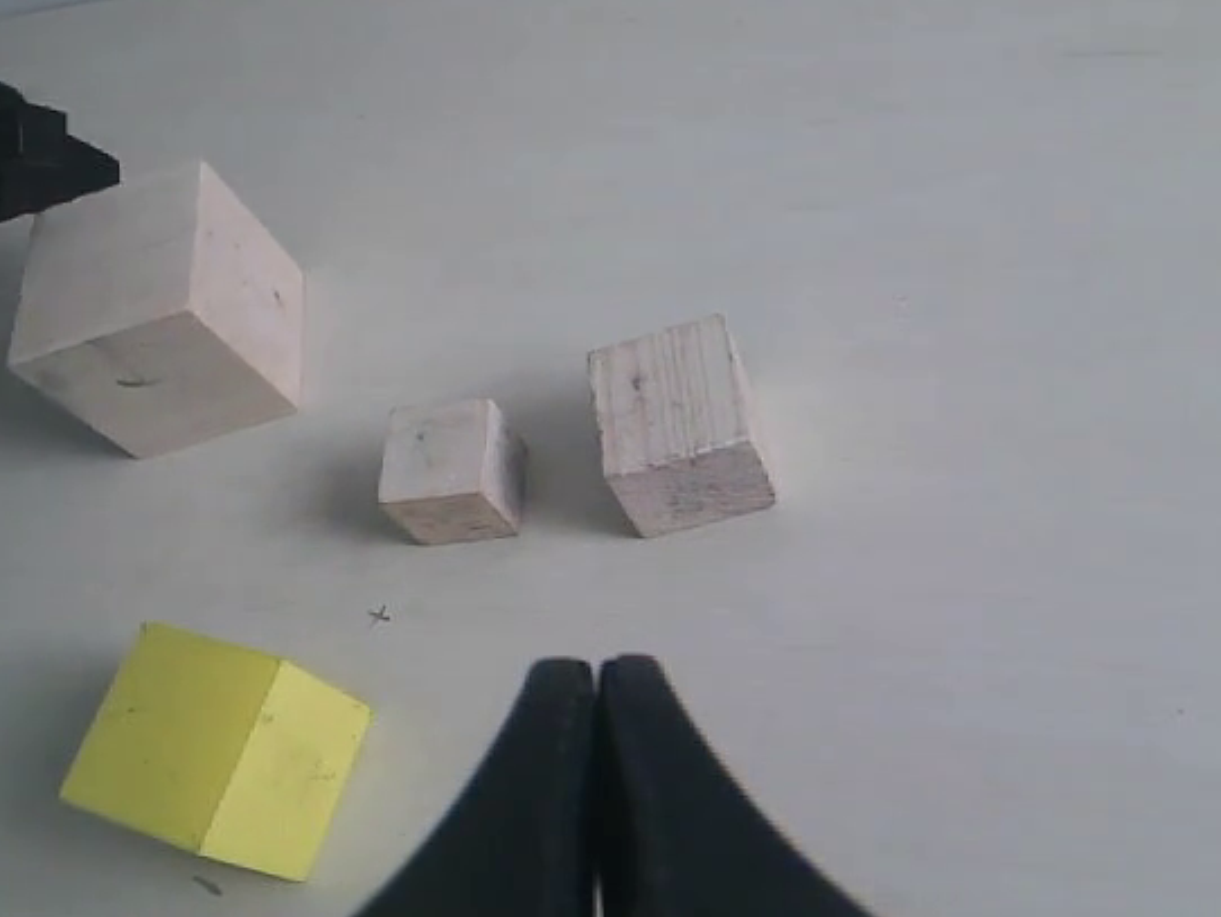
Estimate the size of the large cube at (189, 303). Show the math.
True size ≈ 12.5 cm
Opposite edges: (10, 359), (298, 270)
Apparent size = √((298 - 10)² + (359 - 270)²) = 301 px
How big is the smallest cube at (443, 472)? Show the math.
True size ≈ 5.1 cm
Opposite edges: (381, 472), (523, 472)
Apparent size = 523 - 381 = 142 px
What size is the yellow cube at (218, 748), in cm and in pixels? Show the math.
True size ≈ 8.2 cm
Opposite edges: (105, 703), (339, 797)
Apparent size = √((339 - 105)² + (797 - 703)²) = 252 px
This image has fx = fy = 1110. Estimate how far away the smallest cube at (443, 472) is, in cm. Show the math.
Depth = focal length · true size / apparent size = 1110 · 5.1 / 142 = 39.9 cm
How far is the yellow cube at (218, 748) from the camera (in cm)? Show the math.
Depth = focal length · true size / apparent size = 1110 · 8.2 / 252 = 36.1 cm
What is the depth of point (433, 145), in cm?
52.7
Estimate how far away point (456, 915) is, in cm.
7.1
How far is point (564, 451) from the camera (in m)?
0.420
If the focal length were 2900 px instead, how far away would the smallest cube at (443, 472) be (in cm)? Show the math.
Depth = focal length · true size / apparent size = 2900 · 5.1 / 142 = 104.2 cm
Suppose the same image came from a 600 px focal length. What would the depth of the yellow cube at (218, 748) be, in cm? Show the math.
Depth = focal length · true size / apparent size = 600 · 8.2 / 252 = 19.5 cm
